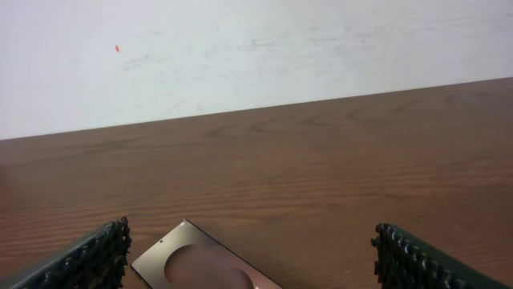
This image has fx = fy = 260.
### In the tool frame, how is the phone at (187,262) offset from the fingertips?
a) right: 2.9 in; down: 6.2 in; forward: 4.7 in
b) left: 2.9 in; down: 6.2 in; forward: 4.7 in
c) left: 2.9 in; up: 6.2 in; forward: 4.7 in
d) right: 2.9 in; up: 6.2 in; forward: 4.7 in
b

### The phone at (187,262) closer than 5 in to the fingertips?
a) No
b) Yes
a

